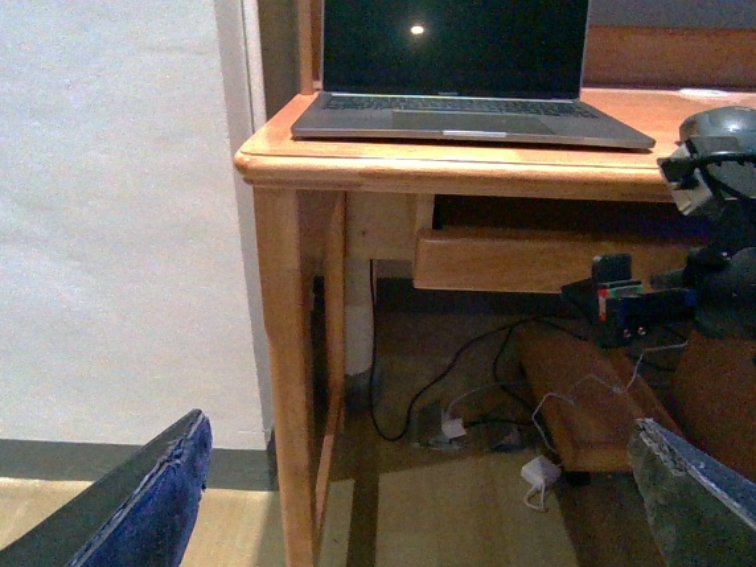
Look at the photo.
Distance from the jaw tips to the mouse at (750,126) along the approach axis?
32 cm
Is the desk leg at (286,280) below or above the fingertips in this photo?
Above
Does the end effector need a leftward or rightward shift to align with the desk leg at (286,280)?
Left
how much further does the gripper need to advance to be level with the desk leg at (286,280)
34 cm
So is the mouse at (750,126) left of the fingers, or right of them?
Right
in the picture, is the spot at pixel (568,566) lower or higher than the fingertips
Lower
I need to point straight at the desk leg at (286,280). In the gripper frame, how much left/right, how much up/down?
Left 8 cm, down 13 cm
